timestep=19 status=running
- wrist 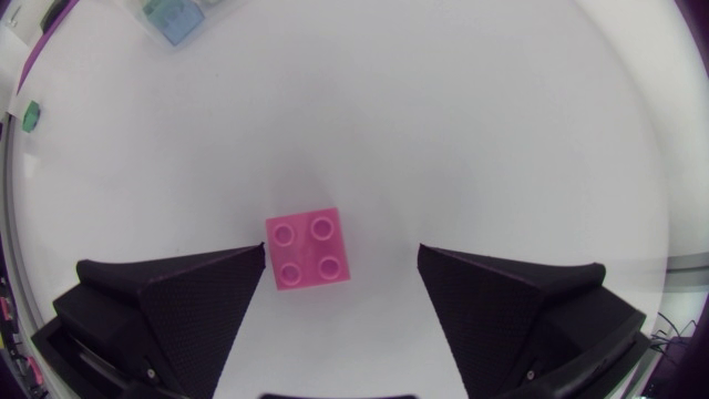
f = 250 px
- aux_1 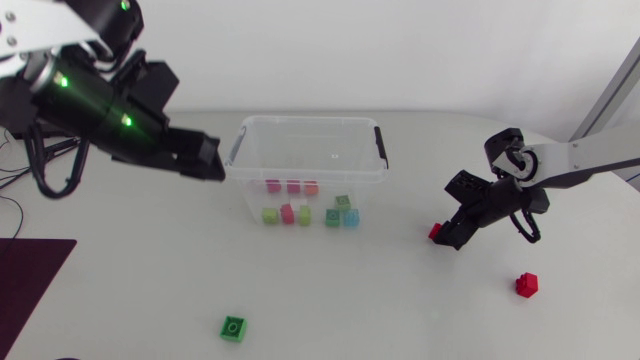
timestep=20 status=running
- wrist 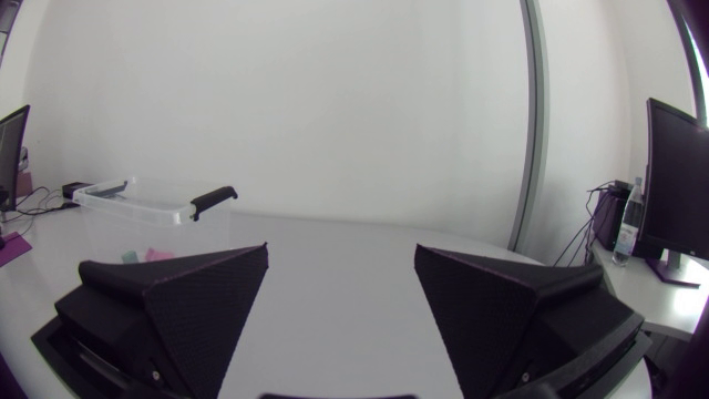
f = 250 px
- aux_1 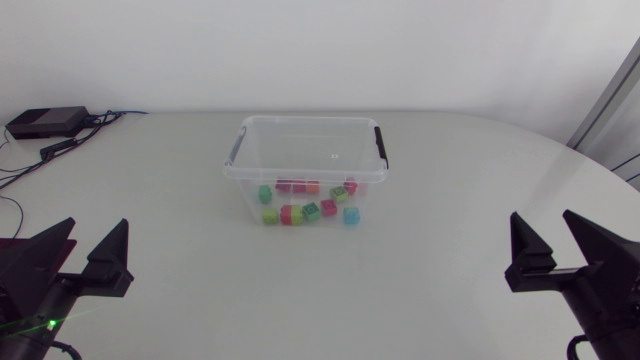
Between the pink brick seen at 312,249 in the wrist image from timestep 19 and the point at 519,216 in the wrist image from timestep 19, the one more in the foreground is the pink brick seen at 312,249 in the wrist image from timestep 19.
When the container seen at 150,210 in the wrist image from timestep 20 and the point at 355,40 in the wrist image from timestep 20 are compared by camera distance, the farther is the point at 355,40 in the wrist image from timestep 20.
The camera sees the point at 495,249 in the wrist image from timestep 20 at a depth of 611 mm.
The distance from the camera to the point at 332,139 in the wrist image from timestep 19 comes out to 130 mm.
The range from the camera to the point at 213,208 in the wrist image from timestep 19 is 121 mm.
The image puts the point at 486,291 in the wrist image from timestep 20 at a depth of 56 mm.
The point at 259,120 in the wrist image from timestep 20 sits 748 mm from the camera.
